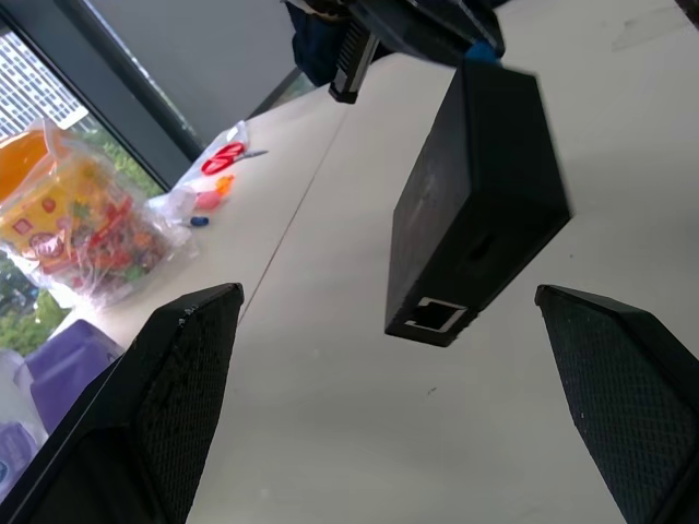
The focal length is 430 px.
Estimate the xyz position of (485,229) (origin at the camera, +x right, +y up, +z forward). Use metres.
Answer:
(0.029, 0.007, 0.091)

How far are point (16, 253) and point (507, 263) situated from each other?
49.7cm

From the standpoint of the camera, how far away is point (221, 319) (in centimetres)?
8.6

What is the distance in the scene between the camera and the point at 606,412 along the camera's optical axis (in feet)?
0.249

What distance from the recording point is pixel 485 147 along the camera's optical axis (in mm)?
88

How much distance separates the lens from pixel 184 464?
2.71 inches

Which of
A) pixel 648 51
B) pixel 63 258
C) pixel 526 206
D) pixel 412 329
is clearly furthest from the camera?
pixel 63 258

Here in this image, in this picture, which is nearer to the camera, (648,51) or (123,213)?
(648,51)

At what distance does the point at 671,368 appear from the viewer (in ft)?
0.206

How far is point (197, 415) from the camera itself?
0.074m

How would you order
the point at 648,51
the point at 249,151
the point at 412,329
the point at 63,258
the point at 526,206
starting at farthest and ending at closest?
the point at 249,151, the point at 63,258, the point at 648,51, the point at 412,329, the point at 526,206

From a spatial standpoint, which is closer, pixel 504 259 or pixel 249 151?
pixel 504 259

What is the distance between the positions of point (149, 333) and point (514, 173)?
0.243ft

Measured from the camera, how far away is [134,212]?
20.04 inches

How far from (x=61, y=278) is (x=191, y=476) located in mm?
473

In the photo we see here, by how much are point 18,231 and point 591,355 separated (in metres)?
0.507

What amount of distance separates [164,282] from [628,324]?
0.518m

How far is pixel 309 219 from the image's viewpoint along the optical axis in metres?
0.441

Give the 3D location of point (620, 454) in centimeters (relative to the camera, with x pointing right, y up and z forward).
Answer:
(4.6, -3.2, 7.2)

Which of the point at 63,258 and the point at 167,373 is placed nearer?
the point at 167,373

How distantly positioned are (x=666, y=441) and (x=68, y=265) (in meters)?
0.519

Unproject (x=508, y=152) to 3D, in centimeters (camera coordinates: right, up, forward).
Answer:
(3.3, 2.3, 8.8)

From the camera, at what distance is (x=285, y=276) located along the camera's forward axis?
383 millimetres
